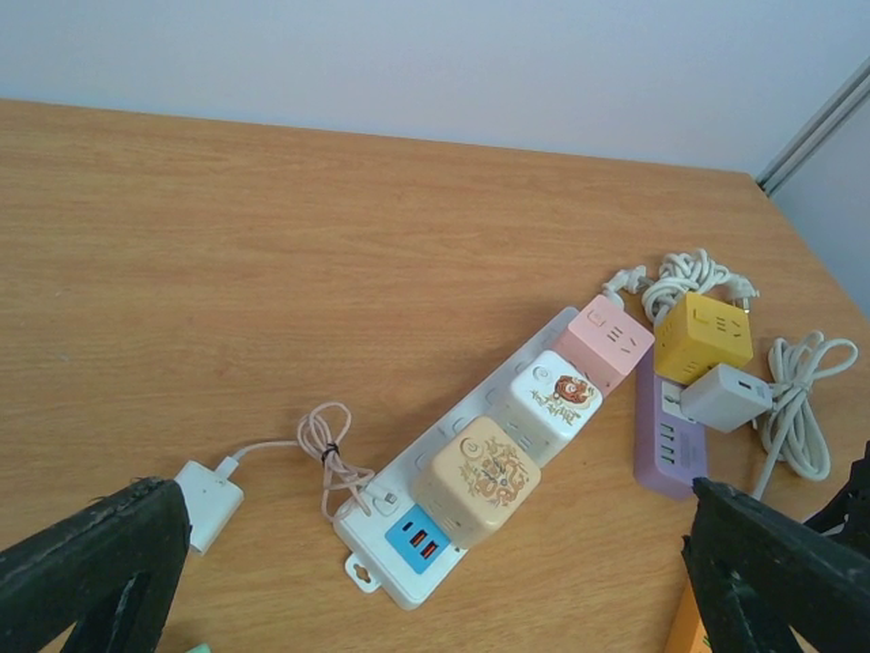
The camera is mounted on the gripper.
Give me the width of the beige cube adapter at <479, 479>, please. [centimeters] 7.2 centimeters.
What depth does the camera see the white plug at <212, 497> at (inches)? 13.1 inches.
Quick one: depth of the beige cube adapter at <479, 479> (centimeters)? 31.9 centimeters.
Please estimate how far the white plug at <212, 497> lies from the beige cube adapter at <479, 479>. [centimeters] 16.7 centimeters.
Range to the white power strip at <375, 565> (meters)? 0.335 meters.
